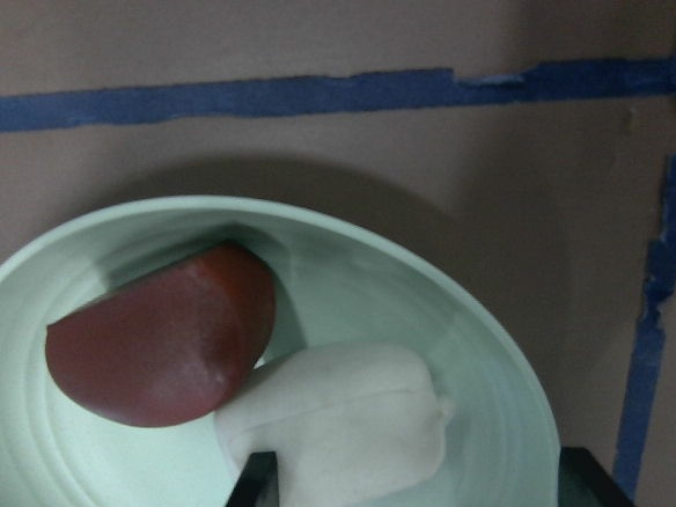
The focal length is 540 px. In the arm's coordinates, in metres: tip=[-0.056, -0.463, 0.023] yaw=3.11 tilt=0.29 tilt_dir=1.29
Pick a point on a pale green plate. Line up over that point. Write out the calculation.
Pale green plate: at (90, 483)
Going straight down, the gripper lands at: (415, 472)
Gap right in the picture ≈ -0.122 m
Gap up in the picture ≈ -0.032 m
Picture right, in the arm's axes = (cos(yaw), sin(yaw)) = (cos(3.11), sin(3.11)) = (-1.000, 0.032)
Picture up, in the arm's axes = (-sin(yaw), cos(yaw)) = (-0.032, -1.000)
Move = gap right * picture right + gap up * picture up = -0.122 * (-1.000, 0.032) + (-0.032) * (-0.032, -1.000) = (0.123, 0.028) m
Target = tip + move = (-0.056, -0.463) + (0.123, 0.028) = (0.067, -0.435) m
Length of the move = sqrt(0.123^2 + 0.028^2) = 0.126 m
Lined up to begin with (within 0.02 m)? 0.126 >= 0.02, so no
